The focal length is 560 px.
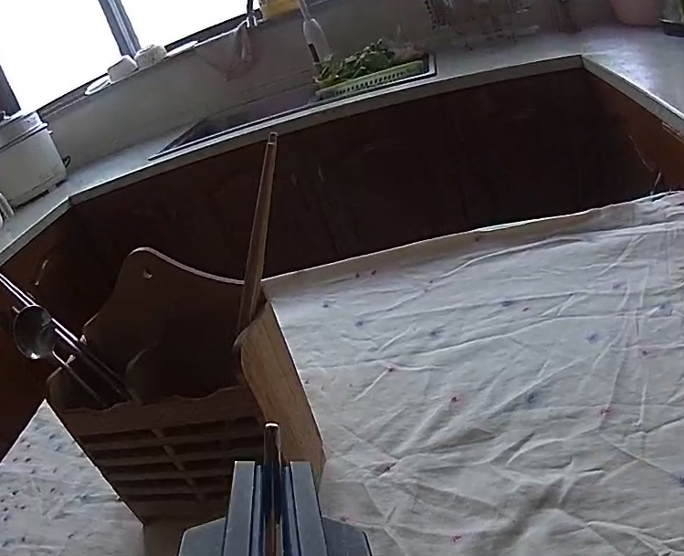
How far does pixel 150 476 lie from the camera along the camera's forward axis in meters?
0.344

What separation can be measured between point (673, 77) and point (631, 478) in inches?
31.37

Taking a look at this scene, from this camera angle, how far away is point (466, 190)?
1331mm

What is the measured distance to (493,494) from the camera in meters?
0.320

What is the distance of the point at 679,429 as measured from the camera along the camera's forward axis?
0.312m

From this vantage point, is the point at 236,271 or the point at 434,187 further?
the point at 236,271

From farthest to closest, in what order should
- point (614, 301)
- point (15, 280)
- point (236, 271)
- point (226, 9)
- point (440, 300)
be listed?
point (226, 9), point (236, 271), point (15, 280), point (440, 300), point (614, 301)

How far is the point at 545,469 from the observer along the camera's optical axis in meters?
0.324

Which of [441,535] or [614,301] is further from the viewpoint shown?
[614,301]

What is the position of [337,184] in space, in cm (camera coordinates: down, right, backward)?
(-22.9, -0.8, -137.5)

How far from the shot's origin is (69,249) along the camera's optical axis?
57.95 inches

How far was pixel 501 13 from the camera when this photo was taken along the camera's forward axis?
1.430 m

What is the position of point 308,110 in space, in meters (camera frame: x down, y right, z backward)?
(-0.407, -0.074, -1.322)

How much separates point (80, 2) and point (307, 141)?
135.8 centimetres

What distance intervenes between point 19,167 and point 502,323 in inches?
69.23

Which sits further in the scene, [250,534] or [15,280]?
[15,280]

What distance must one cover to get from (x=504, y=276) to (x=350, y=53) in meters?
1.350

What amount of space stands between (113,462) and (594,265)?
44.7 cm

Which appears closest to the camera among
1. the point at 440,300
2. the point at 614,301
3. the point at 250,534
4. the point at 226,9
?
the point at 250,534

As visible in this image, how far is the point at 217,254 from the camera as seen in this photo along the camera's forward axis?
152.5 cm

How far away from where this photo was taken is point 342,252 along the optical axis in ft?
4.840

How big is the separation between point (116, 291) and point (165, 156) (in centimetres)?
118.4

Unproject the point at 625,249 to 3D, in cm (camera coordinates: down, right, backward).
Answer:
(-3.3, 27.9, -50.4)
